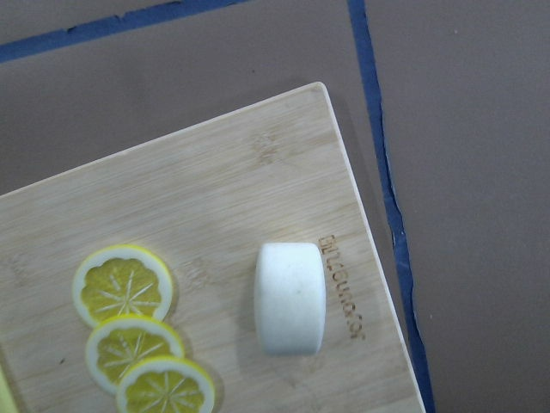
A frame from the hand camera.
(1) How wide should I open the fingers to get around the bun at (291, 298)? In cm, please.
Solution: Around 3.7 cm, I'd say.
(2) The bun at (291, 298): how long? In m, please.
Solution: Probably 0.060 m.
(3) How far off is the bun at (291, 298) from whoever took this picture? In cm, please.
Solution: Roughly 20.5 cm from the viewpoint.
